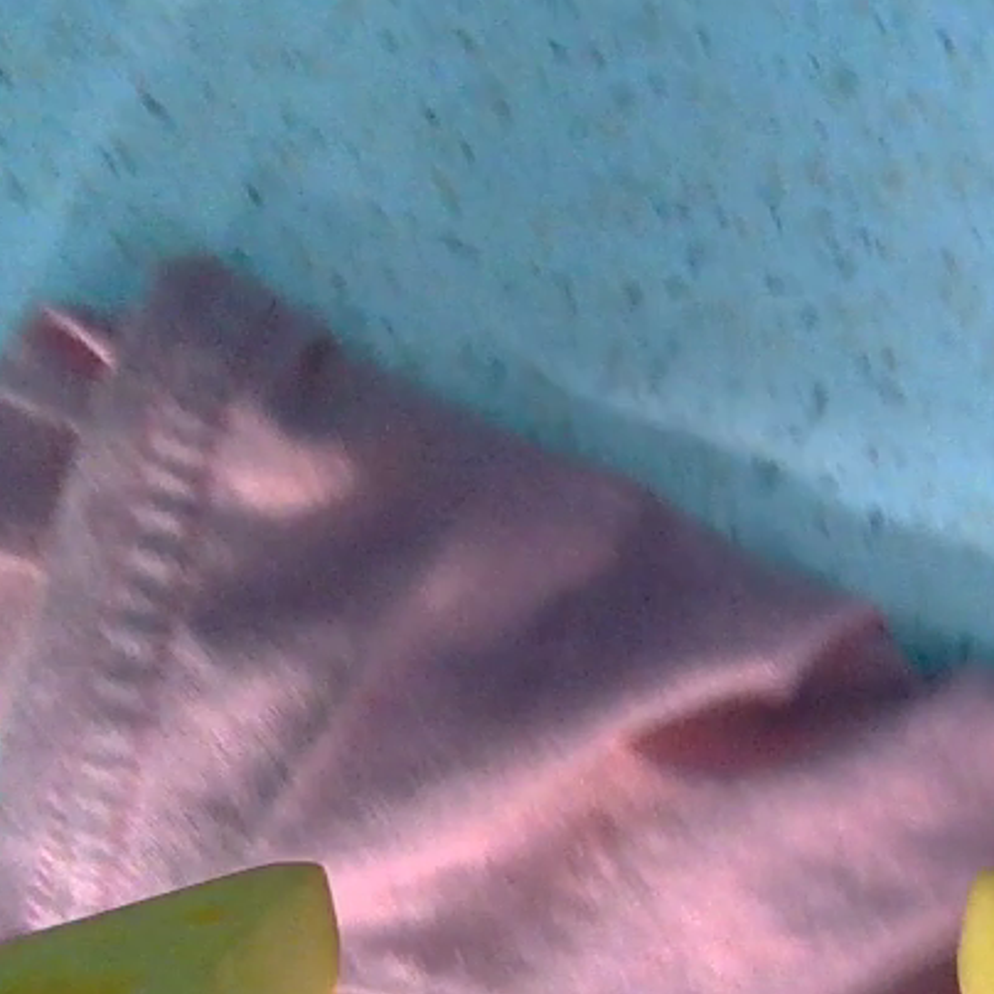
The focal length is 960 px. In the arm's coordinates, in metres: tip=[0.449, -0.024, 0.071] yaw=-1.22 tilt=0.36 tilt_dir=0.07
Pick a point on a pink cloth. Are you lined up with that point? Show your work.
Pink cloth: at (650, 827)
Going straight down, the gripper lands at: (620, 800)
Offset right in the image: about 0.004 m
Offset up in the image: about -0.004 m
Image right, in the arm's axes = (cos(yaw), sin(yaw)) = (cos(-1.22), sin(-1.22)) = (0.344, -0.939)
Image up, in the arm's axes = (-sin(yaw), cos(yaw)) = (0.939, 0.344)
Move = offset right * image right + offset up * image up = 0.004 * (0.344, -0.939) + (-0.004) * (0.939, 0.344) = (-0.002, -0.005) m
New position = tip + move = (0.449, -0.024) + (-0.002, -0.005) = (0.447, -0.029) m
Length of the move = sqrt((-0.002)^2 + (-0.005)^2) = 0.005 m
Lined up (within 0.02 m)? 0.005 < 0.02, so yes
